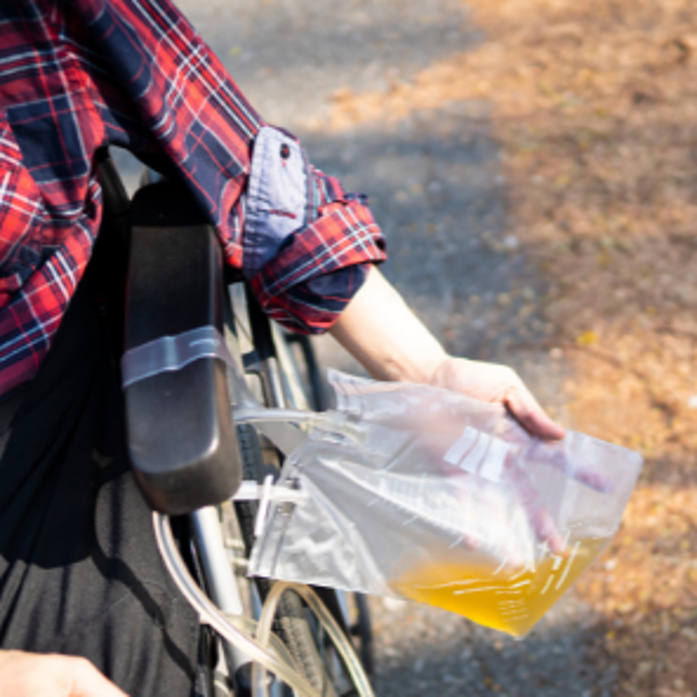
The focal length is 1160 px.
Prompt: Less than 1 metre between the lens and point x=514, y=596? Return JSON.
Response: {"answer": true}

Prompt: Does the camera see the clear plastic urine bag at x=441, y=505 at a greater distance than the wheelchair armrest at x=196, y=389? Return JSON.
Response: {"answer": true}

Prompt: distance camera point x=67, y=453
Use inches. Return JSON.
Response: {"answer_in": 27.6}

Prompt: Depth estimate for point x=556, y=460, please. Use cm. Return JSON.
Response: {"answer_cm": 81.8}

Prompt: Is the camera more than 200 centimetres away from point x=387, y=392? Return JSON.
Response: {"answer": false}

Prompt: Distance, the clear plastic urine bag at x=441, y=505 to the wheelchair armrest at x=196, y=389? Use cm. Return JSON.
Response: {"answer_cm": 19.8}

